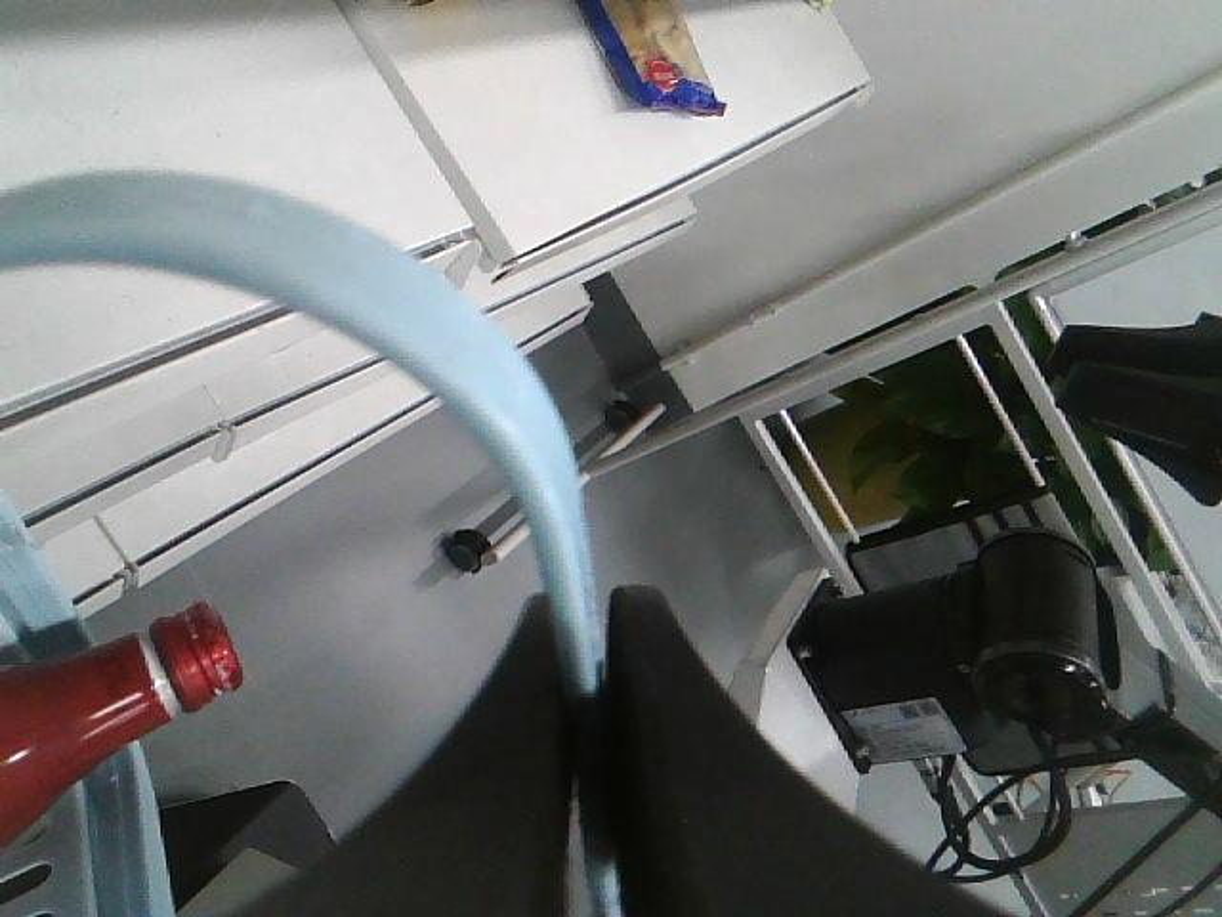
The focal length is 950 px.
the red cap longest dimension: 2.6 cm
distance from camera to the red cap: 27.6 cm
